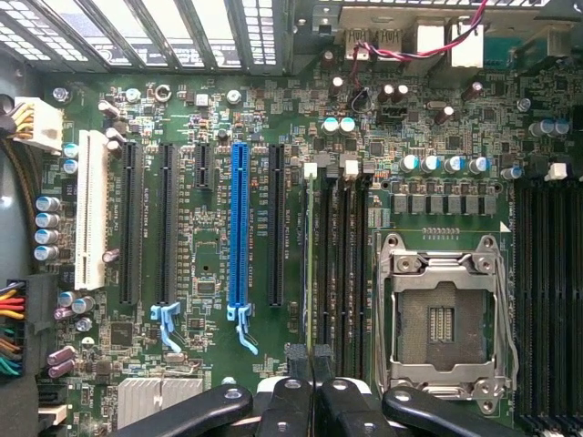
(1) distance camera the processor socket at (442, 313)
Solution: roughly 20.6cm
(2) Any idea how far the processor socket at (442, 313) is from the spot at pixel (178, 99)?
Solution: roughly 19.8cm
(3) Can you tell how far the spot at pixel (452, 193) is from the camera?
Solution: roughly 21.1cm
